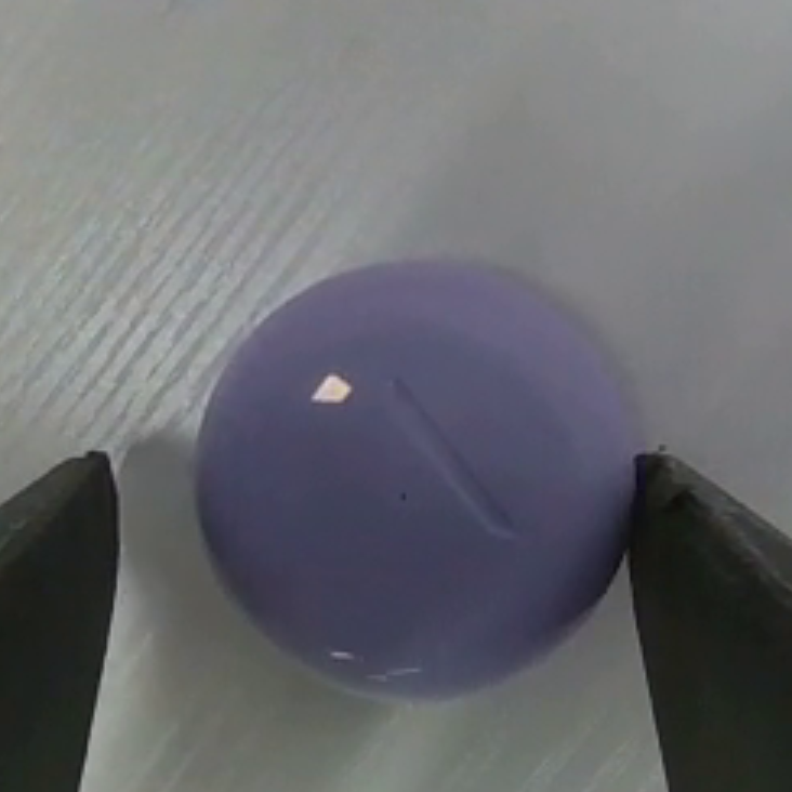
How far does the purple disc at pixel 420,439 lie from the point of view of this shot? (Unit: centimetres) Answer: 13.5cm.
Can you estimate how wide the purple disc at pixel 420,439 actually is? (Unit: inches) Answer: 1.9in.
